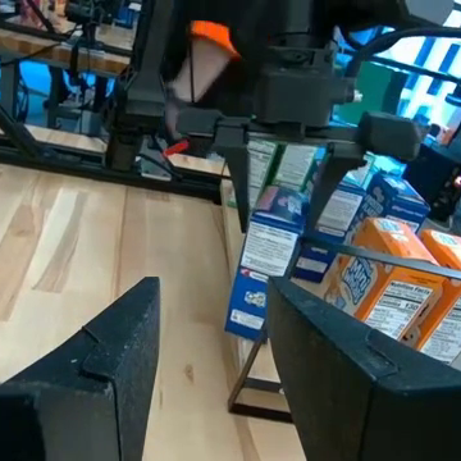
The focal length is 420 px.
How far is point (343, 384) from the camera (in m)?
0.068
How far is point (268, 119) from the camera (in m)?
0.305
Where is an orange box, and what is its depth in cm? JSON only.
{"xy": [380, 292], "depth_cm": 32.5}
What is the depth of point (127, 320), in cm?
7.9
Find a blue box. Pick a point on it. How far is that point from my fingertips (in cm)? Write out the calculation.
Where the fingertips would meet: at (223, 299), depth ≈ 10.9 cm
Blue box: at (278, 218), depth ≈ 32.1 cm
Ahead = object depth - fingertip depth = 32.1 - 10.9 = 21.2 cm
Right of the fingertips ≈ 6.2 cm
Down from the fingertips ≈ -2.6 cm
Total distance = √(ahead² + right² + down²) = √(21.2² + 6.2² + (-2.6)²) = 22.2 cm
